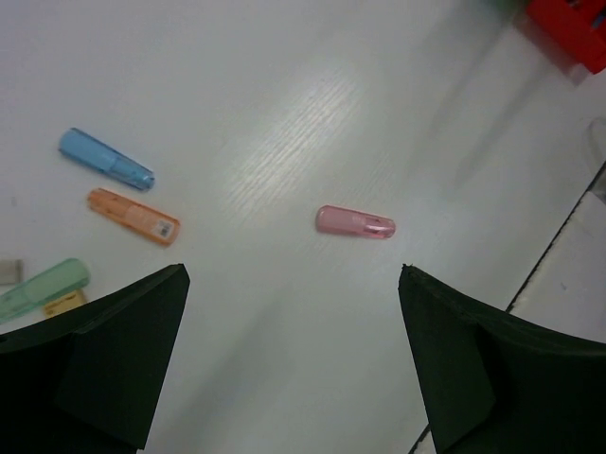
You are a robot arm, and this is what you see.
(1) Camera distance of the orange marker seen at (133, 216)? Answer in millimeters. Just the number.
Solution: 339
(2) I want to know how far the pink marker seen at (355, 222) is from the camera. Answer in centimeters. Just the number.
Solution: 38.7
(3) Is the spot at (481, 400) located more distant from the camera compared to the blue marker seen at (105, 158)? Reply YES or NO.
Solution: NO.
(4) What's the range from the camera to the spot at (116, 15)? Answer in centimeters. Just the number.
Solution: 35.2
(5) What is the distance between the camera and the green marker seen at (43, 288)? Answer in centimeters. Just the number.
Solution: 32.0
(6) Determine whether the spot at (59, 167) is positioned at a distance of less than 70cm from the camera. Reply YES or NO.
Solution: YES.
